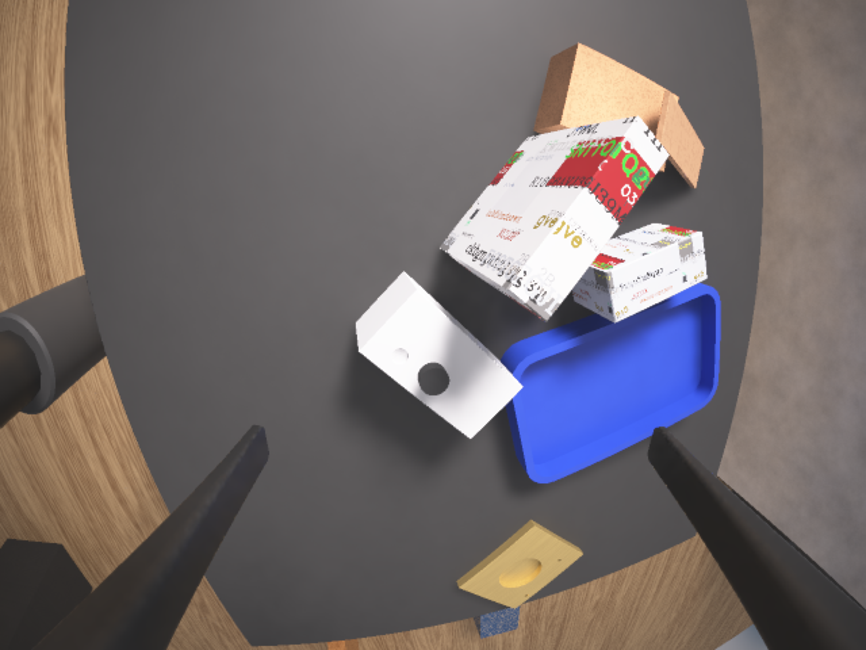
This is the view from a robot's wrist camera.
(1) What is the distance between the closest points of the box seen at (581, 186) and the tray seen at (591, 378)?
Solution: 0.073 m
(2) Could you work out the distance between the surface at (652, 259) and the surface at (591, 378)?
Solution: 0.124 m
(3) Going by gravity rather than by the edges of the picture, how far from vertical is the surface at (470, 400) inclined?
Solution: 90°
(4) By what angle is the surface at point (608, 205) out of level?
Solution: 0°
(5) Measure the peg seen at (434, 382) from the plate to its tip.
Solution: 0.009 m
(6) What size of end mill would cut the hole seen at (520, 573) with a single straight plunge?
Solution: 0.050 m
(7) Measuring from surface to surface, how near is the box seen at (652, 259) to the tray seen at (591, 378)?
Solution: 0.017 m
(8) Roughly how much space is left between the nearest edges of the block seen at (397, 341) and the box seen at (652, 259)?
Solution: 0.078 m
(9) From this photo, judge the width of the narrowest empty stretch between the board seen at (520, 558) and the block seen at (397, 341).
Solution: 0.173 m
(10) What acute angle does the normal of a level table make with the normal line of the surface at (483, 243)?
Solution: 90°
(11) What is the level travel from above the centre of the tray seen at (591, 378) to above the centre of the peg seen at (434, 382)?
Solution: 0.188 m
